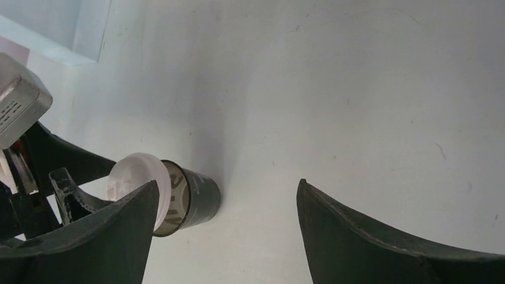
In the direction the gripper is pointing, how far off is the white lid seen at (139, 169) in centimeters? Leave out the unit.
9.3
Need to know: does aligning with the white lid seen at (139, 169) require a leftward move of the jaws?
Yes.
